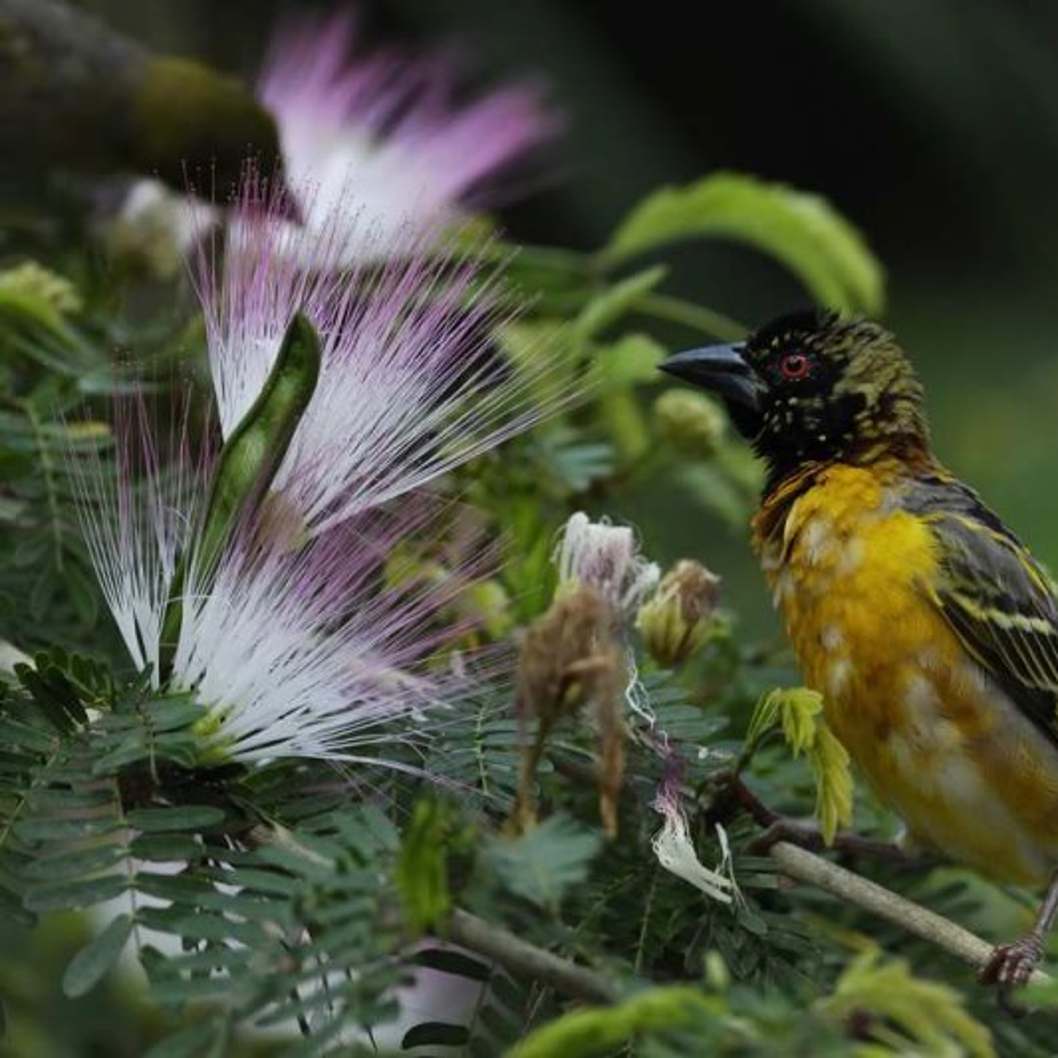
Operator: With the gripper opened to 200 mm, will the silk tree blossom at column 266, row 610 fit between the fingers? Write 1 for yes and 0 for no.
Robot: 1
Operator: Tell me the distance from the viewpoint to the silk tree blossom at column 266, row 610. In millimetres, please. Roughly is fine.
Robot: Approx. 529 mm.
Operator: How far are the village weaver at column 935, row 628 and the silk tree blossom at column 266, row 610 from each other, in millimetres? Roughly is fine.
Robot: Approx. 165 mm.
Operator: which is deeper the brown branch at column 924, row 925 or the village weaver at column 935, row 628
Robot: The village weaver.
